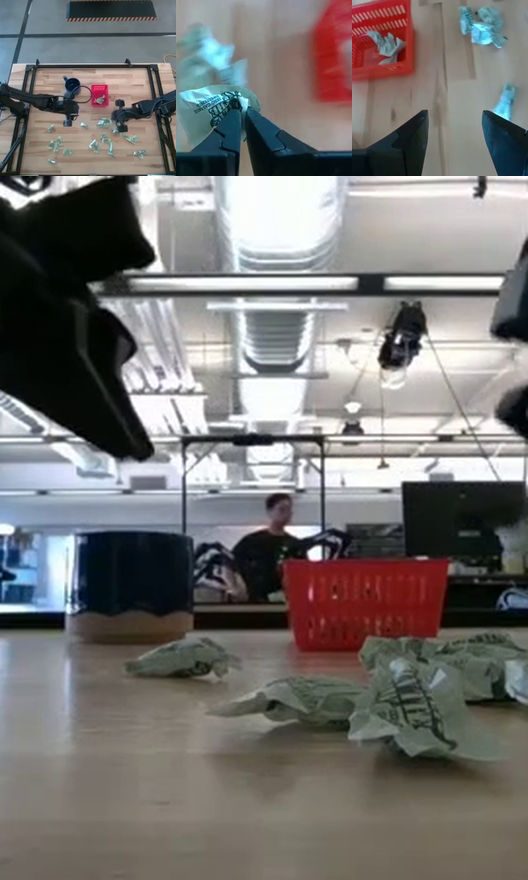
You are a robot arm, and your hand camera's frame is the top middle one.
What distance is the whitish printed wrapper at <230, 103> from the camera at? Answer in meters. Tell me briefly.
Roughly 0.107 m.

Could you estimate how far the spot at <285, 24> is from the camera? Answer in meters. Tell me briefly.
Somewhere near 0.212 m.

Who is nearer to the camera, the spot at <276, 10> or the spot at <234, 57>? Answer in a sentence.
That would be the spot at <234, 57>.

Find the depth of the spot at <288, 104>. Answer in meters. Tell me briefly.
0.188 m from the camera.

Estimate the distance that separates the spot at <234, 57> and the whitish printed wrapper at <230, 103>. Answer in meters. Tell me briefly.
0.085 m

